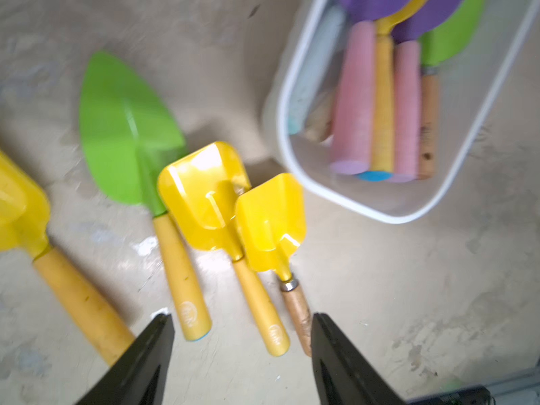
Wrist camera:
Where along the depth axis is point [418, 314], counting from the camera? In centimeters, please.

34.9 centimeters

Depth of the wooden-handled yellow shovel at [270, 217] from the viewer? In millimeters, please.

202 millimeters

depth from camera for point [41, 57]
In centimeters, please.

12.5 centimeters

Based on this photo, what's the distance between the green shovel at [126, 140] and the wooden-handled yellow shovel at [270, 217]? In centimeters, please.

12.6 centimeters

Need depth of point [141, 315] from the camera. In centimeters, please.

19.7 centimeters

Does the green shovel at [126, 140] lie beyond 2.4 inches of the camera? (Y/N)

Y

